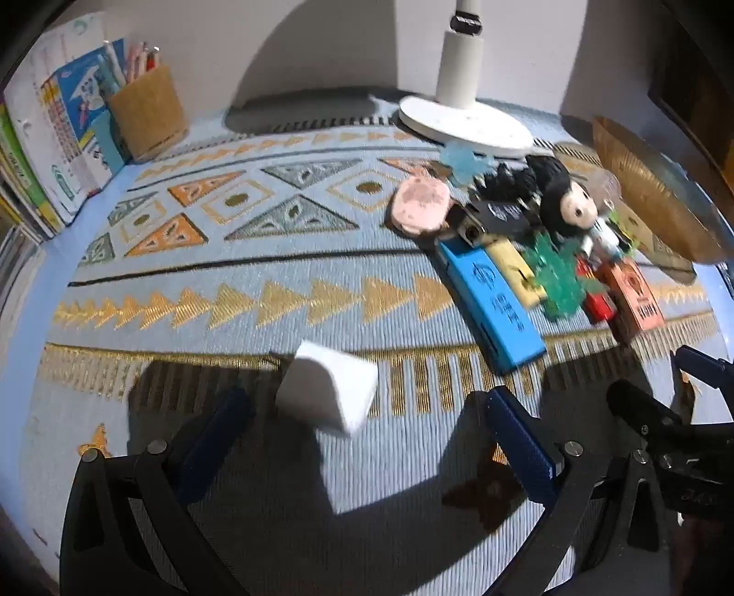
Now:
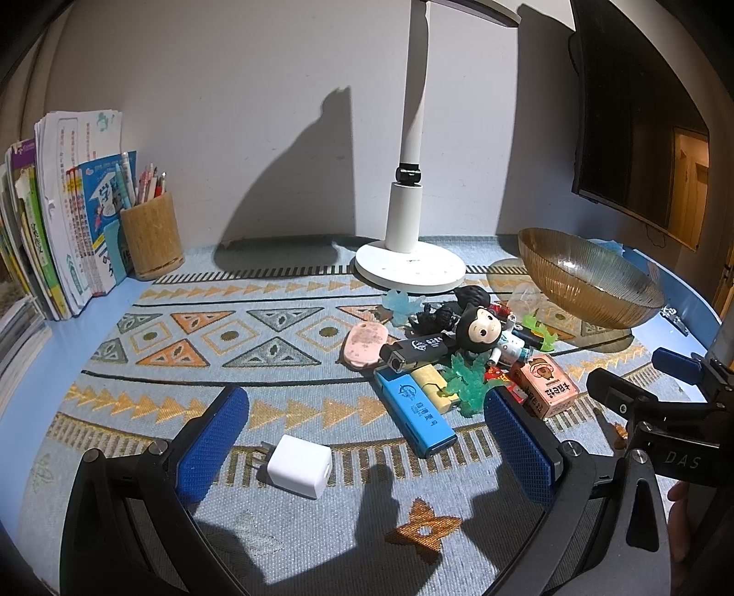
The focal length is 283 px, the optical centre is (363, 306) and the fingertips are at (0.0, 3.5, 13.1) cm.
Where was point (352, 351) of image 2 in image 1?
[404, 211]
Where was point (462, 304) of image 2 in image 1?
[540, 175]
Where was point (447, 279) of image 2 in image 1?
[514, 145]
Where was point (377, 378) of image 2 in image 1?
[440, 251]
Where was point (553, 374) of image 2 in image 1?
[642, 289]
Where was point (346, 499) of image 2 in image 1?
[394, 439]
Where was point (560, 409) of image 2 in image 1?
[644, 335]
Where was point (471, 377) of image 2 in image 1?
[563, 269]
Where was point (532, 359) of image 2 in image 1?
[623, 263]
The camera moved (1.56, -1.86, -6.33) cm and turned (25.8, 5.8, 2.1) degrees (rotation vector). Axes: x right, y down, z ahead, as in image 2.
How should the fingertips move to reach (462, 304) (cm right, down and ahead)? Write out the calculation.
Same point in image 1: (540, 175)
Lens distortion: too large to triangulate
Depth ≈ 29.9 cm
Right of the camera ≈ 11.0 cm
Down from the camera ≈ -0.2 cm
From the fingertips = (right, down, depth) - fingertips = (11.0, -0.2, 29.9) - (0.0, 3.5, 13.1) = (11.0, -3.7, 16.8) cm
Would closing now pinch that exact spot? no
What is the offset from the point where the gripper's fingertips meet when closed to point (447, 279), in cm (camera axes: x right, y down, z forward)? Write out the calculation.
Same point in image 1: (514, 145)
Lens distortion: too large to triangulate
Depth ≈ 34.0 cm
Right of the camera ≈ 10.5 cm
Down from the camera ≈ -3.3 cm
From the fingertips = (right, down, depth) - fingertips = (10.5, -3.3, 34.0) - (0.0, 3.5, 13.1) = (10.5, -6.8, 20.9) cm
Would closing now pinch that exact spot? no
